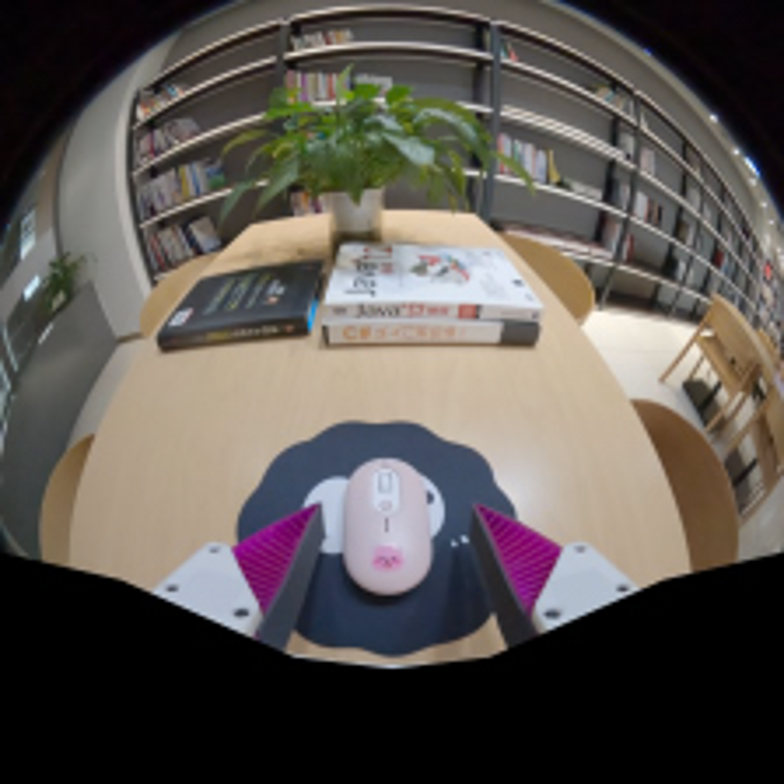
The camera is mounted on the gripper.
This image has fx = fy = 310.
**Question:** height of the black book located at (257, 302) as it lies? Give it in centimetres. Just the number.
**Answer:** 3.0

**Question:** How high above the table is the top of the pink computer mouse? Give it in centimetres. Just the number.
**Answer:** 4.0

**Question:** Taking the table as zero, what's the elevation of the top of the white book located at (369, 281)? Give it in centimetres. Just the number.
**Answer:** 5.4

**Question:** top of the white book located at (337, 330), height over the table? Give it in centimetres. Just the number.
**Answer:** 2.8

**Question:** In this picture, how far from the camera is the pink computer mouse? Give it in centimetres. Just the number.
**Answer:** 17.5

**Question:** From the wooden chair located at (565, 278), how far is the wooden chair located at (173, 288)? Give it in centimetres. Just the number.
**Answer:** 101.4

